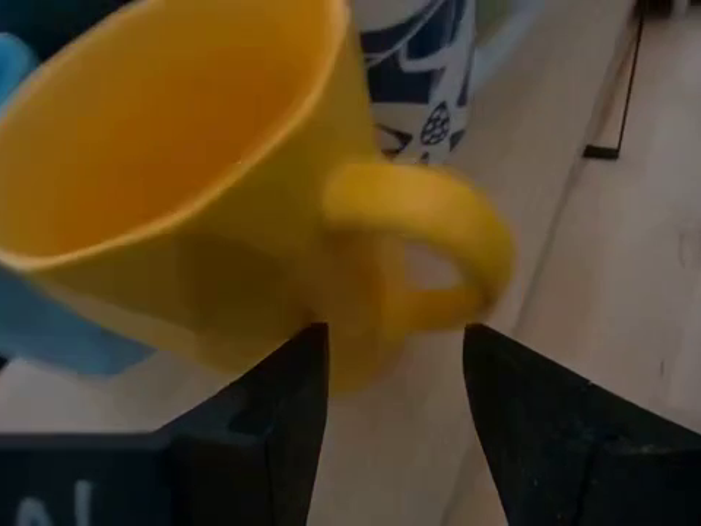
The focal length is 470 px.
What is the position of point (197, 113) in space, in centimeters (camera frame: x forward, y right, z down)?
(12.1, -3.9, -3.8)

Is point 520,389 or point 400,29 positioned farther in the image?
point 400,29

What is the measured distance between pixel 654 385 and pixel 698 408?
22mm

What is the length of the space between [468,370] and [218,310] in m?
0.05

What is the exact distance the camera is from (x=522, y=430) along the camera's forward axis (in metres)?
0.08

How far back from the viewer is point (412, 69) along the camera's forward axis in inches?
5.77

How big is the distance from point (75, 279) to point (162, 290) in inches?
0.56

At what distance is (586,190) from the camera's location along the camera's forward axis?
1.100ft

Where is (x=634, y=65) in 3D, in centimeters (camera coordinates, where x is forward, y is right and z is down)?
(38.6, 23.6, -16.5)

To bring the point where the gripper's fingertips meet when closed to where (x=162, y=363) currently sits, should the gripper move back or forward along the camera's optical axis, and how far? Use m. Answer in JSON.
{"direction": "forward", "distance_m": 0.071}

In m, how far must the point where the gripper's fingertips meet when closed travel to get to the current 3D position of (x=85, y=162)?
0.09

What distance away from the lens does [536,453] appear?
0.07 m

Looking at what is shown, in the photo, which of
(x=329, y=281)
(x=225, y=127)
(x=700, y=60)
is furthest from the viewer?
(x=700, y=60)

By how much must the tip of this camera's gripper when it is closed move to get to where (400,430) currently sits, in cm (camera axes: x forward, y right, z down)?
(3.1, 0.2, 2.9)

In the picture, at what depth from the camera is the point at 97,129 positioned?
0.364ft

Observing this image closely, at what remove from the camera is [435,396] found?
0.14m

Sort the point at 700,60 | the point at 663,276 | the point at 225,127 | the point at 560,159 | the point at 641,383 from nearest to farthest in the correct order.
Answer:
the point at 225,127 → the point at 560,159 → the point at 641,383 → the point at 663,276 → the point at 700,60

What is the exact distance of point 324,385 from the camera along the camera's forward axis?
0.309ft

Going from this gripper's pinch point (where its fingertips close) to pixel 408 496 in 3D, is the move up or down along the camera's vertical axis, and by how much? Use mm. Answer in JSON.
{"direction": "down", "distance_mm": 44}

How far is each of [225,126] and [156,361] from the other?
10.2cm

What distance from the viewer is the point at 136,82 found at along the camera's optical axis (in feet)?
0.36

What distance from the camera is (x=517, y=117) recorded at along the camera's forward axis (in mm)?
194

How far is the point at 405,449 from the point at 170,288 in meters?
0.09

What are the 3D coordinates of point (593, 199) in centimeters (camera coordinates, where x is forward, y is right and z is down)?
(33.0, 17.2, -4.5)

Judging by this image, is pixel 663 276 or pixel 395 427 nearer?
pixel 395 427

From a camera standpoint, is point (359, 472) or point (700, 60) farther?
point (700, 60)
